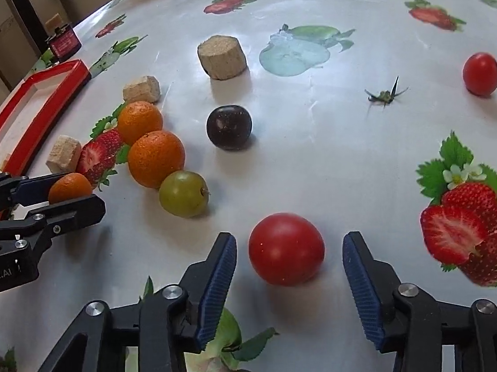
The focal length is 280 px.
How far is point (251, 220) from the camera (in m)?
0.140
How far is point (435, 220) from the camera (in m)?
0.126
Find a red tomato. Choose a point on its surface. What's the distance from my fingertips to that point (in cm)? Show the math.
Where the fingertips would meet: at (290, 244), depth ≈ 12.9 cm
Red tomato: at (286, 248), depth ≈ 10.5 cm
Ahead = object depth − fingertip depth = 10.5 − 12.9 = -2.4 cm
Right of the fingertips ≈ -0.2 cm
Down from the fingertips ≈ -0.5 cm
Straight-line distance = √(ahead² + right² + down²) = √((-2.4)² + (-0.2)² + (-0.5)²) = 2.5 cm
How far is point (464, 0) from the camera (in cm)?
28.3
